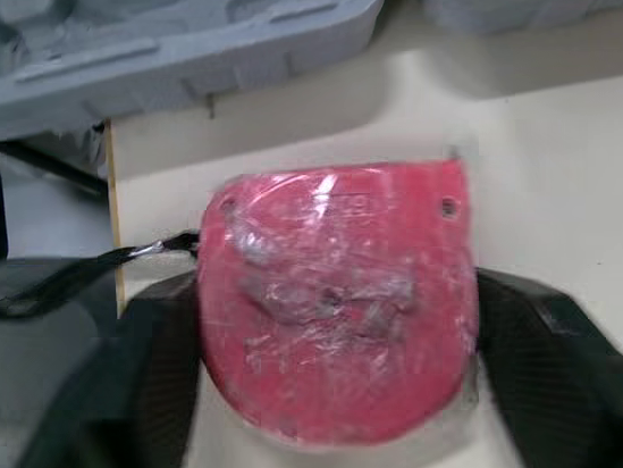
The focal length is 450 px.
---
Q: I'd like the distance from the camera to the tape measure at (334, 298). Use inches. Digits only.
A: 3.3
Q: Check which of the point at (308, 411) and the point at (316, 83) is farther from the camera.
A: point at (316, 83)
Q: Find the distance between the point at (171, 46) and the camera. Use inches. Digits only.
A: 3.9
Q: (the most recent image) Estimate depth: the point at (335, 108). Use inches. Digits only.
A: 4.5
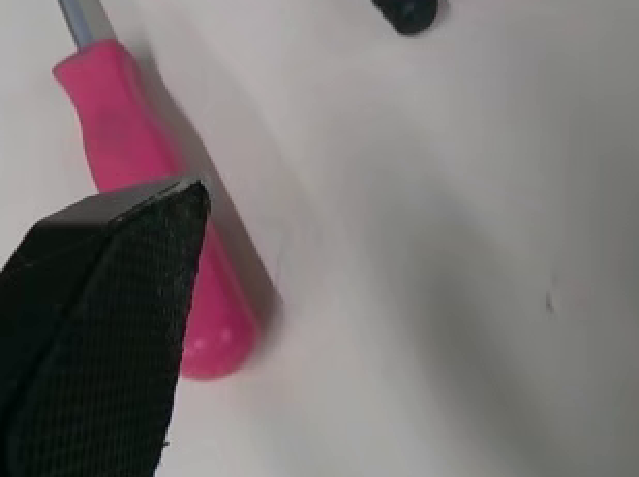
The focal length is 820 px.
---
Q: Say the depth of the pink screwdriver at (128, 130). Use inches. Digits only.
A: 7.5
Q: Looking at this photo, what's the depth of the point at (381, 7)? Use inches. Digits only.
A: 7.6
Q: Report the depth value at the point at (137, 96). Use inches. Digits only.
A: 7.8
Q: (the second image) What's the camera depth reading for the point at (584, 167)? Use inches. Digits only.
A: 7.2
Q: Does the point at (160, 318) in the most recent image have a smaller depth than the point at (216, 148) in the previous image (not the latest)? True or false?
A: true
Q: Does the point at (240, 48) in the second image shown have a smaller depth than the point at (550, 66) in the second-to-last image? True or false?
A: false
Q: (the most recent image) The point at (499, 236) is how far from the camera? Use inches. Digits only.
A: 7.2
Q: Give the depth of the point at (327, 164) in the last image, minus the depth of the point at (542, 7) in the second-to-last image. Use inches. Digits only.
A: 3.5
